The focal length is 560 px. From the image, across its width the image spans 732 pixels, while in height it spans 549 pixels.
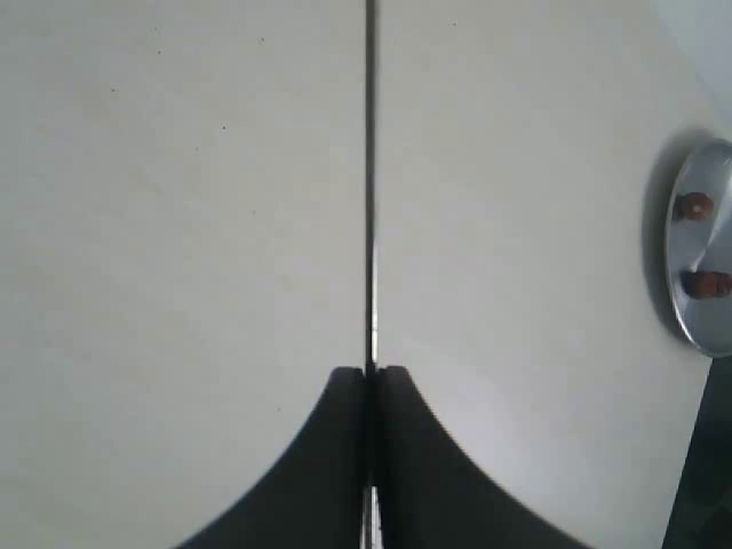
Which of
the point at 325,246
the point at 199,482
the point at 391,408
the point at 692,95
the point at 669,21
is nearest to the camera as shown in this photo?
the point at 391,408

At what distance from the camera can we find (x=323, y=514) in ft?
0.22

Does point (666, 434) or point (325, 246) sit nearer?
point (325, 246)

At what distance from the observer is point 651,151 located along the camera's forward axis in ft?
1.58

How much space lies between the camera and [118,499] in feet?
0.80

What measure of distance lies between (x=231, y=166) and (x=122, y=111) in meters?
0.05

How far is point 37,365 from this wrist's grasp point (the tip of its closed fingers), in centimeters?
16.9

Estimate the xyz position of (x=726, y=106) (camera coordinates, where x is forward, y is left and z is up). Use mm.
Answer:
(542, -346, 140)

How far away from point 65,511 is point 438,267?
0.23 metres

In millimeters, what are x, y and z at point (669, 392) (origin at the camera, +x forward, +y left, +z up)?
(501, -269, -123)

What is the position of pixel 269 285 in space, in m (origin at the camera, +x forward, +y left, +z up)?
(0.283, 0.048, -0.016)

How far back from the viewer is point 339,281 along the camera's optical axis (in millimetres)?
306

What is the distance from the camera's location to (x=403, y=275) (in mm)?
331

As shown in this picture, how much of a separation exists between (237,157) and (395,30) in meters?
0.13

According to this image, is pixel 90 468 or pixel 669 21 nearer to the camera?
pixel 90 468

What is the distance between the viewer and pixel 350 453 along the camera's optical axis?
82 millimetres

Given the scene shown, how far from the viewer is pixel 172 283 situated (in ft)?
0.84

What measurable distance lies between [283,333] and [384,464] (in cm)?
20.2

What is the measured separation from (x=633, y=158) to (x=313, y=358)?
326 mm

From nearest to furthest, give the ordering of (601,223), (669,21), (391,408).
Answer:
1. (391,408)
2. (601,223)
3. (669,21)

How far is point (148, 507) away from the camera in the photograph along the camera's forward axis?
0.25 metres

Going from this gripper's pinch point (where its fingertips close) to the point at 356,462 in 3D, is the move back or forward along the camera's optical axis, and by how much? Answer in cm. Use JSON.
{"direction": "back", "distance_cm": 4.0}

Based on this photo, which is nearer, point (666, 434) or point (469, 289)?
point (469, 289)

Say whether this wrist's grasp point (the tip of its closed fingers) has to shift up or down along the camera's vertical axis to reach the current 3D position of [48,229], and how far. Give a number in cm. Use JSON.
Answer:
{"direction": "up", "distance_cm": 4.3}

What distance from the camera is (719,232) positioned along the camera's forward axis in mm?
529

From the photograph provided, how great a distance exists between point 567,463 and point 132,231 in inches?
13.70

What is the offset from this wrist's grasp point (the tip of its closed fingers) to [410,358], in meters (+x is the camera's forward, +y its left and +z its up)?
(0.214, -0.026, -0.029)
